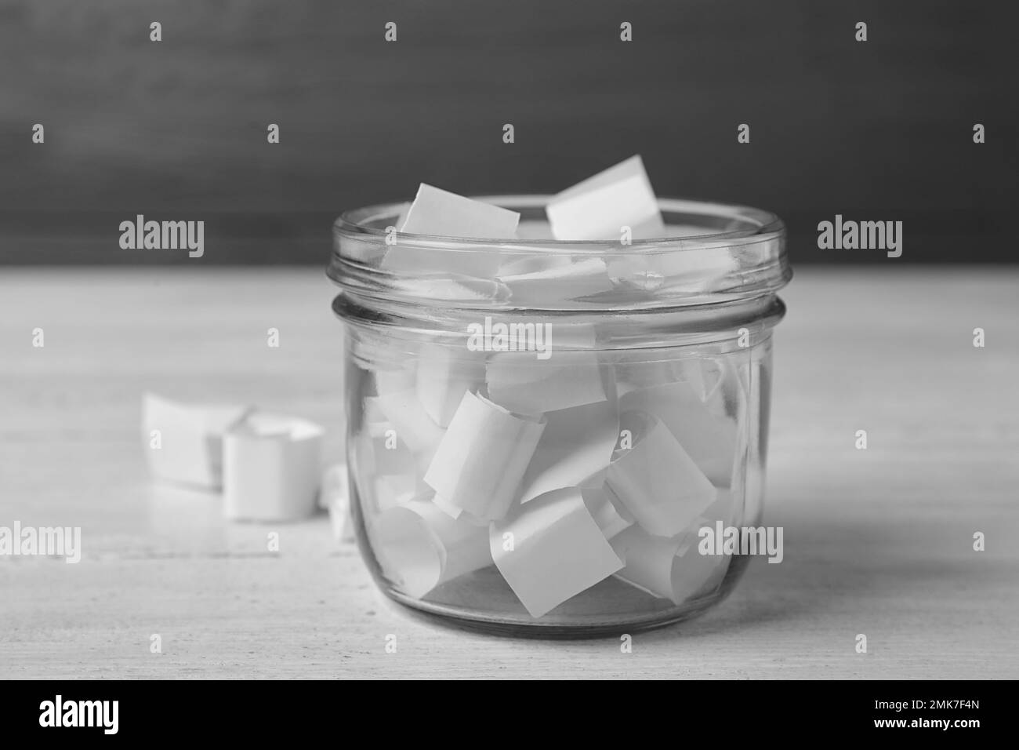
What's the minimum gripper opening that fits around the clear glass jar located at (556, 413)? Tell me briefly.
roughly 3.6 inches
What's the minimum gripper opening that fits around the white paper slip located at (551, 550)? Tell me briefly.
roughly 0.8 inches
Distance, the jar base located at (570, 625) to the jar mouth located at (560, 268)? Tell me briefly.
Just about 2.9 inches.
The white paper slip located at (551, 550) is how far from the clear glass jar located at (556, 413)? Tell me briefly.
I'd say 1.1 inches.
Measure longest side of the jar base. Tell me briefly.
I'd put the jar base at 2.8 inches.
